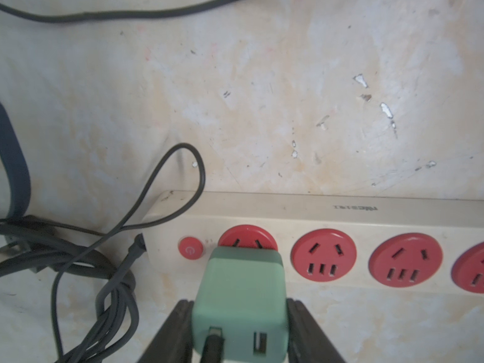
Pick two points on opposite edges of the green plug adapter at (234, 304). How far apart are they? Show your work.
Actual span ≈ 3.7 cm
Opposite edges: (195, 301), (286, 308)
Span in the image = sqrt((286 - 195)^2 + (308 - 301)^2) = 91 px
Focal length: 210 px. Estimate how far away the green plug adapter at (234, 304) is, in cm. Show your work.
Distance from the camera = focal length * actual span / span in the image = 210 * 3.7 / 91 = 8.5 cm
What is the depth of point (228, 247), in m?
0.116
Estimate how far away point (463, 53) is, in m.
0.097
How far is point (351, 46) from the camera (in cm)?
10.0
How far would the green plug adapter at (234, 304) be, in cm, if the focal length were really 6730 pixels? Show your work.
Distance from the camera = focal length * actual span / span in the image = 6730 * 3.7 / 91 = 273.6 cm
